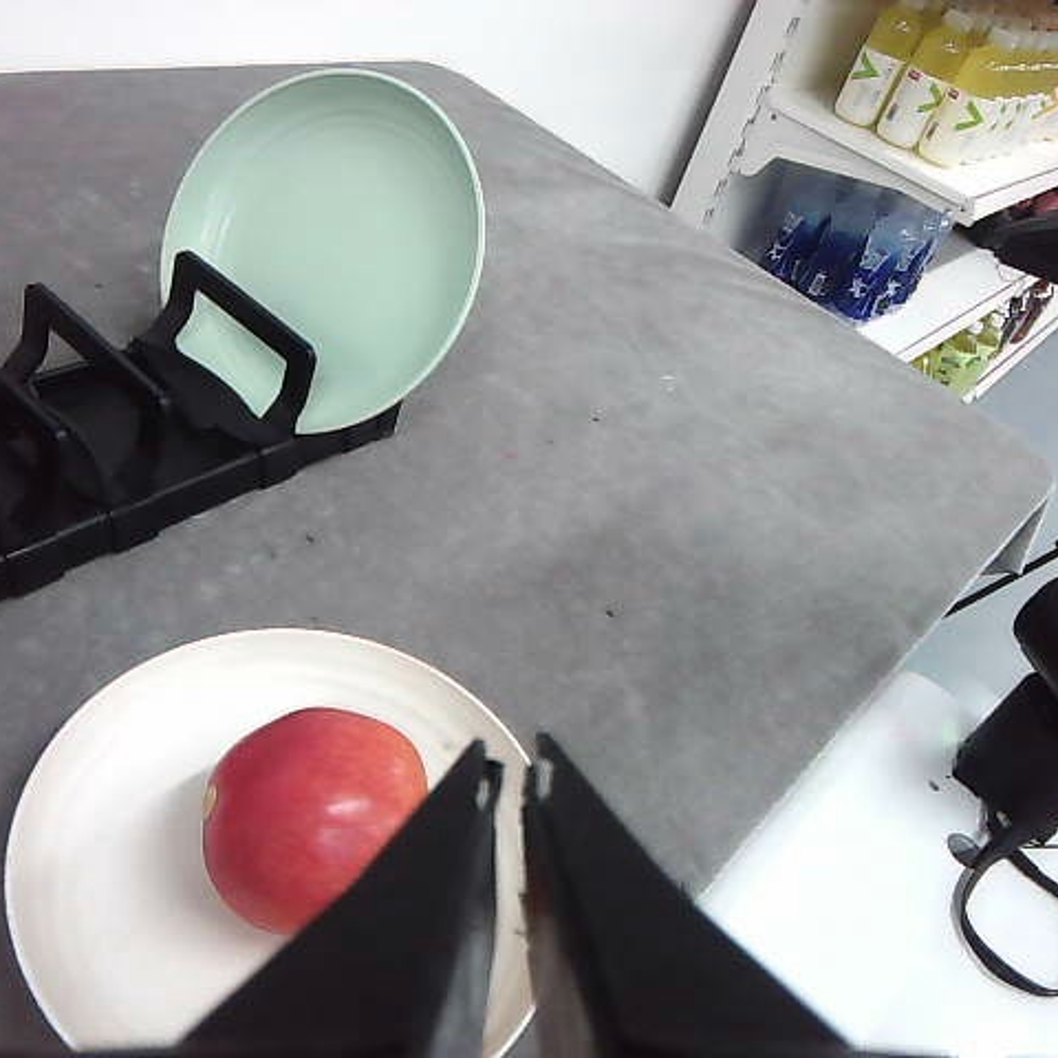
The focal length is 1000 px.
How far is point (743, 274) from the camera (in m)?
0.96
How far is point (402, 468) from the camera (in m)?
0.59
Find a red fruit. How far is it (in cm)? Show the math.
Location: (318, 787)
Edge pixels: (218, 889), (383, 723)
Span in the image = √((383 - 218)² + (889 - 723)²) = 234 px
True span ≈ 7.8 cm
Distance = focal length · true span / span in the image = 1000 · 7.8 / 234 = 33.3 cm
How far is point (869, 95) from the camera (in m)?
1.56
